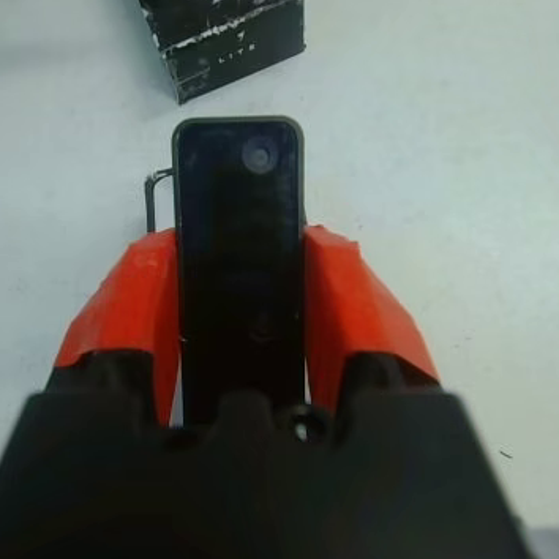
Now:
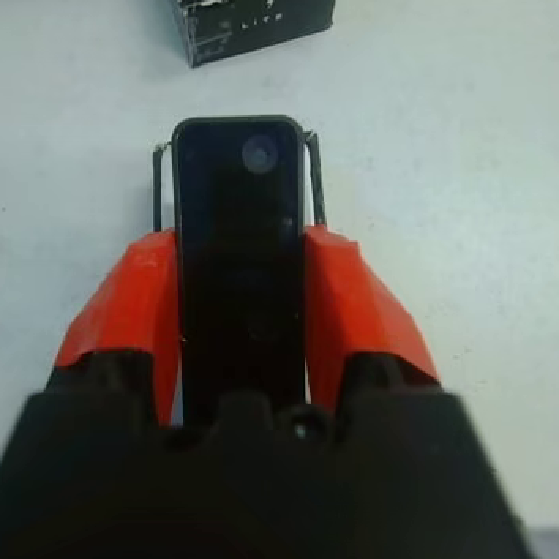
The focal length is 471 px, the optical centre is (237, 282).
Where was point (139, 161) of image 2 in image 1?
[134, 195]
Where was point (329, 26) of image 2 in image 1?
[302, 49]
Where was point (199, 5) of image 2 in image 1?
[175, 47]
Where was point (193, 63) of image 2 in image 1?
[180, 101]
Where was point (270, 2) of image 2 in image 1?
[241, 35]
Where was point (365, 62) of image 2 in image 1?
[340, 76]
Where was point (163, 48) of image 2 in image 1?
[152, 91]
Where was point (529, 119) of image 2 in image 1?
[508, 106]
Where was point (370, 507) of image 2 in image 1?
on the gripper
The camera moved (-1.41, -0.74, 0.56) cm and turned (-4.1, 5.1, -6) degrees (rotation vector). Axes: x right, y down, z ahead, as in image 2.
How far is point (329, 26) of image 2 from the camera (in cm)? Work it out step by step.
In image 1: (302, 49)
Lens distortion: small
Corrected for the turn = (302, 49) rotated by (4.1, -5.1, 6) degrees = (288, 15)
Parallax in x = 288 − 329 = -41 px
Pixels from centre = 288 − 237 = 51 px
Depth = (focal length × move right − pixels from centre × move ahead) ÷ parallax = (471 × (-1.41) − 51 × 0.56) ÷ (-41) = (-664.11 − 28.56) ÷ (-41) = -692.67 ÷ (-41) = 16.9 cm
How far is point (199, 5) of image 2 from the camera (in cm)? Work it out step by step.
In image 1: (175, 47)
Lens distortion: small
Corrected for the turn = (175, 47) rotated by (4.1, -5.1, 6) degrees = (157, -8)
Parallax in x = 157 − 199 = -42 px
Pixels from centre = 157 − 237 = -80 px
Depth = (focal length × move right − pixels from centre × move ahead) ÷ parallax = (471 × (-1.41) − (-80) × 0.56) ÷ (-42) = (-664.11 − (-44.8)) ÷ (-42) = -619.31 ÷ (-42) = 14.7 cm
